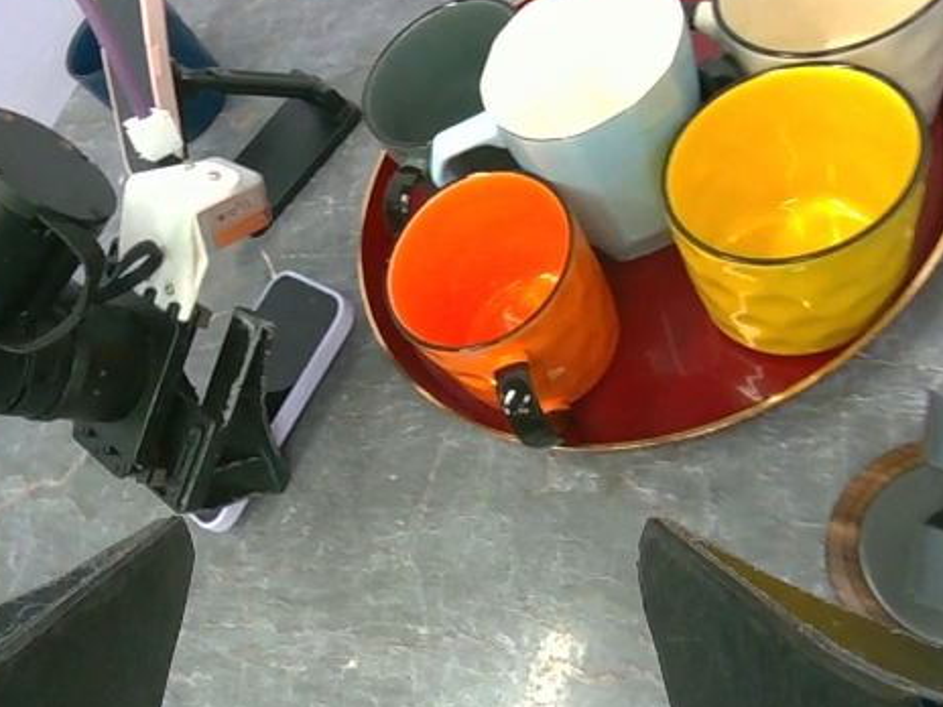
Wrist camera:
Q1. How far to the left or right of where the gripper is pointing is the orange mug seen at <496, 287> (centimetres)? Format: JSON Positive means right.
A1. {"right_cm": 4.1}

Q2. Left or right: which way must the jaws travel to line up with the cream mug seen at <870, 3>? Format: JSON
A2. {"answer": "right"}

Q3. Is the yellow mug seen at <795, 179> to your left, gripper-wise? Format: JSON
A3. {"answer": false}

